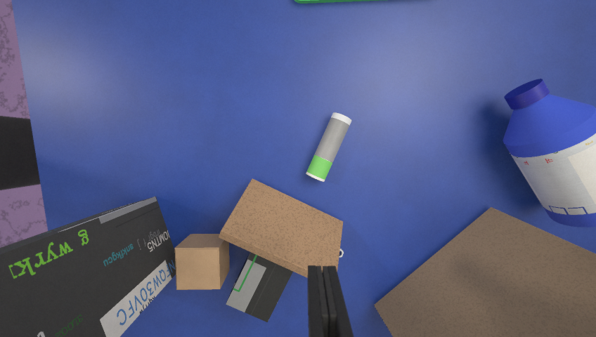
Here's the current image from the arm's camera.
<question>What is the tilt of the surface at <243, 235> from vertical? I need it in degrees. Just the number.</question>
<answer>35</answer>
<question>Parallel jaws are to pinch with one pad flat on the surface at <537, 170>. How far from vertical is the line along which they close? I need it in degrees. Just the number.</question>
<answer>78</answer>
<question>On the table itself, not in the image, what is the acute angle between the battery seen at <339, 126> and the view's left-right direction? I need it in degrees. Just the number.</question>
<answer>66</answer>
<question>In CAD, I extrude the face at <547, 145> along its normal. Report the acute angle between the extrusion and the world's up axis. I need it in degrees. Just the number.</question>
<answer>50</answer>
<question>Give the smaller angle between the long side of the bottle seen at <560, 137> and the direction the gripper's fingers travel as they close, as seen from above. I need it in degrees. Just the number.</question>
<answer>55</answer>
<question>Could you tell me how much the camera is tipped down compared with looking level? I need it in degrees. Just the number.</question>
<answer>85</answer>
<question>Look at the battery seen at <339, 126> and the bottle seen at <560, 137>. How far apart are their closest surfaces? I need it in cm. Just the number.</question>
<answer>14.9</answer>
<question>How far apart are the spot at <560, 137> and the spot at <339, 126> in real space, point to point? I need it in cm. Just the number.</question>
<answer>18.9</answer>
